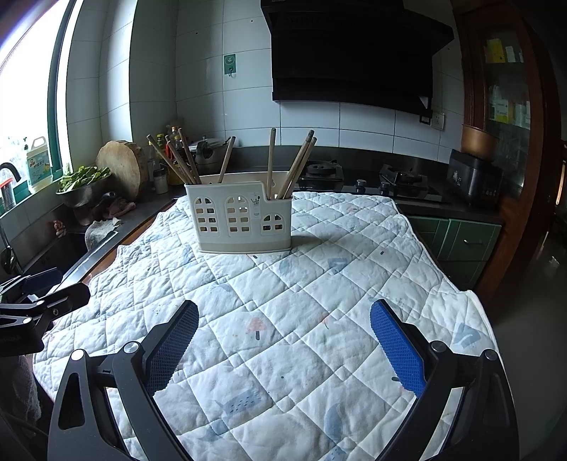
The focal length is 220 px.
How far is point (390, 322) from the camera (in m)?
0.09
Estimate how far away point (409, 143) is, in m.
1.04
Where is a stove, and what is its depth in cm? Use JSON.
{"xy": [319, 176], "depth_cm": 92.9}
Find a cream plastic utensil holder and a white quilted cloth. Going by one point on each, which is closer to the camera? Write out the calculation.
Cream plastic utensil holder: pixel (235, 220), depth ≈ 39.4 cm
White quilted cloth: pixel (312, 389), depth ≈ 19.7 cm
Compare the depths: 19.7 < 39.4
Answer: white quilted cloth
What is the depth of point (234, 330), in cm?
26.9
